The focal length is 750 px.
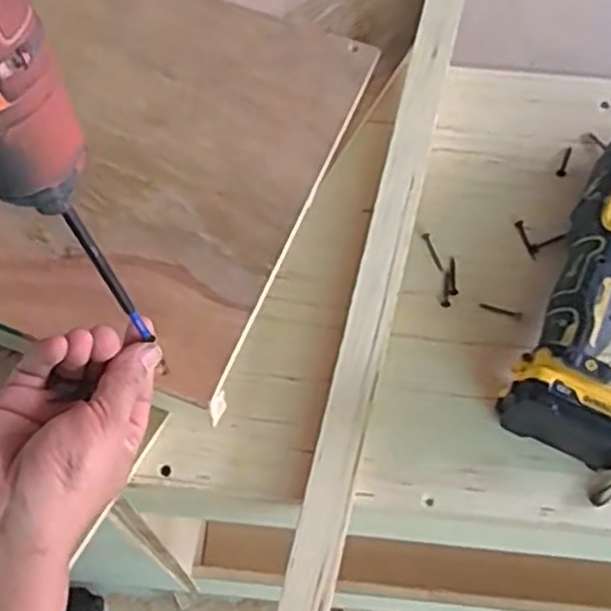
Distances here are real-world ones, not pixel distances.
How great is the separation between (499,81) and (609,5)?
1.476 metres

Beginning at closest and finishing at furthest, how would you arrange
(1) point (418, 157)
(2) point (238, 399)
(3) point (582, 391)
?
(3) point (582, 391) < (2) point (238, 399) < (1) point (418, 157)

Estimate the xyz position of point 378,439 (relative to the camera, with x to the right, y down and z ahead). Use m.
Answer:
(0.049, 0.091, 0.508)

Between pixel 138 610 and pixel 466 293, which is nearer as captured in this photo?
pixel 466 293

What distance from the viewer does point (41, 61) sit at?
0.926 feet

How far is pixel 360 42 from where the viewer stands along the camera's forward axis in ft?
2.119

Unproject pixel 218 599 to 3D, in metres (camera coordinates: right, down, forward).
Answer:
(-0.152, 0.512, 1.266)

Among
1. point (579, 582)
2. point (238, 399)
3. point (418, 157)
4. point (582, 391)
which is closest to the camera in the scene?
point (582, 391)

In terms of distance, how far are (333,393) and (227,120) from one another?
227mm

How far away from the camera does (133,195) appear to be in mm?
534

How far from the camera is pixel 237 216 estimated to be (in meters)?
0.535

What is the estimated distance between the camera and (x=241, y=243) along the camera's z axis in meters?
0.521

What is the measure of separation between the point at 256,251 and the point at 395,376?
0.130 metres

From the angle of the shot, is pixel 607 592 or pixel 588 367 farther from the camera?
pixel 607 592

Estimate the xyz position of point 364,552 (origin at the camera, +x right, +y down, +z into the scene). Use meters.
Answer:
(0.100, 0.418, 1.248)

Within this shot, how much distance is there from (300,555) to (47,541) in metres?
0.166

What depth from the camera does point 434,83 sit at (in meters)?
0.612

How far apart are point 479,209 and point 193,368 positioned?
0.261 m

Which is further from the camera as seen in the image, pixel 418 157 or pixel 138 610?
pixel 138 610

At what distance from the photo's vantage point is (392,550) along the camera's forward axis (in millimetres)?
1246

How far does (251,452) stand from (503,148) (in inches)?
12.44

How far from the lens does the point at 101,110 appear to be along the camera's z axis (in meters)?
0.573

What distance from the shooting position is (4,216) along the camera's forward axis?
20.26 inches
